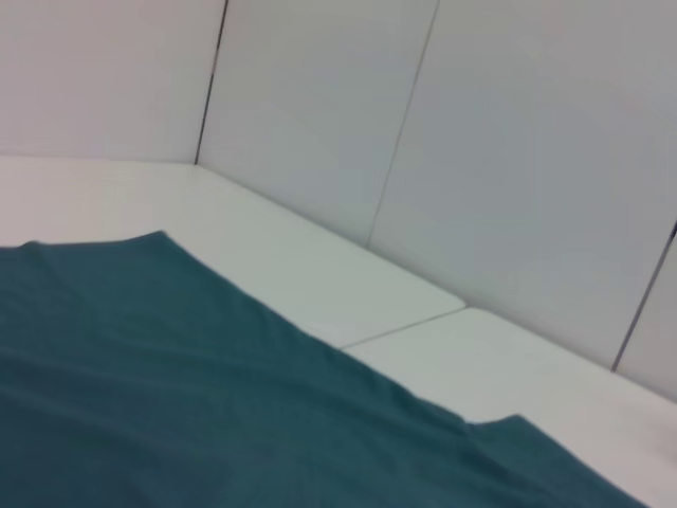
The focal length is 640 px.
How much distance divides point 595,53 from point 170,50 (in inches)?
25.20

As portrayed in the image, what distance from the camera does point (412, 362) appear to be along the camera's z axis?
64.8cm

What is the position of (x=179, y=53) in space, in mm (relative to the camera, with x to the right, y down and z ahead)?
(-250, -335, 1061)

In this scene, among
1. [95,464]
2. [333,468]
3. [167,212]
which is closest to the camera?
[95,464]

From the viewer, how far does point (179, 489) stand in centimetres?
38.7

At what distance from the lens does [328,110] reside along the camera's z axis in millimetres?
1008

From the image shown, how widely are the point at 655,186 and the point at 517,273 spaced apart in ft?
0.640

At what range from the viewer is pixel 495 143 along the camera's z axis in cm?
85.8

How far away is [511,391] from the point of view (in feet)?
2.134

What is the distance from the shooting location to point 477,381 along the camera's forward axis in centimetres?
65.0

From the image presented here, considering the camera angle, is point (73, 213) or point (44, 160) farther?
point (44, 160)

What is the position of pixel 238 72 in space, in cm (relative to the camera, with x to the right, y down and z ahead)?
(-15.9, -31.6, 110.1)

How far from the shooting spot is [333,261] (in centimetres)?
88.2

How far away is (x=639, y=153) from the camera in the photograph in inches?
29.79

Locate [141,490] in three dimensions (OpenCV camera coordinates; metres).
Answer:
(-0.111, 0.135, 0.379)

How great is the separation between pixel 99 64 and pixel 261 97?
10.04 inches

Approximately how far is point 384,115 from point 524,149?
0.218m

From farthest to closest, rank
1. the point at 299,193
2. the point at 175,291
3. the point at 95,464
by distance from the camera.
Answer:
1. the point at 299,193
2. the point at 175,291
3. the point at 95,464

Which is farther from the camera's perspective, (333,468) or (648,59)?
(648,59)

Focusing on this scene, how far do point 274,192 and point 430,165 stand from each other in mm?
292

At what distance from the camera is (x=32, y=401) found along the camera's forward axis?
0.427 metres

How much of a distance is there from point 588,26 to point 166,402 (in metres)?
0.650

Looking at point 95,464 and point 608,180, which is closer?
point 95,464
